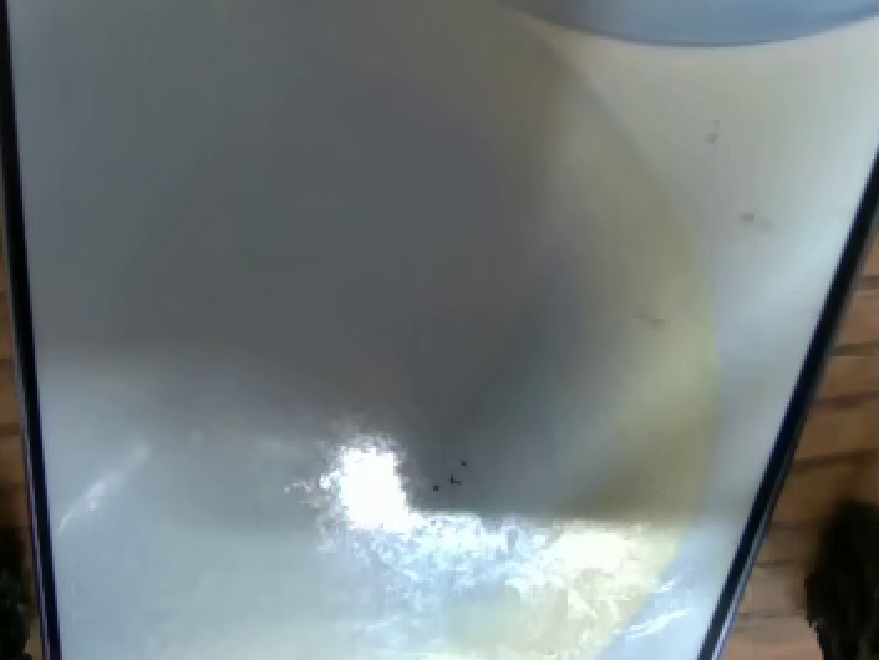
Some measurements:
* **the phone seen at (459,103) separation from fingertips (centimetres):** 6
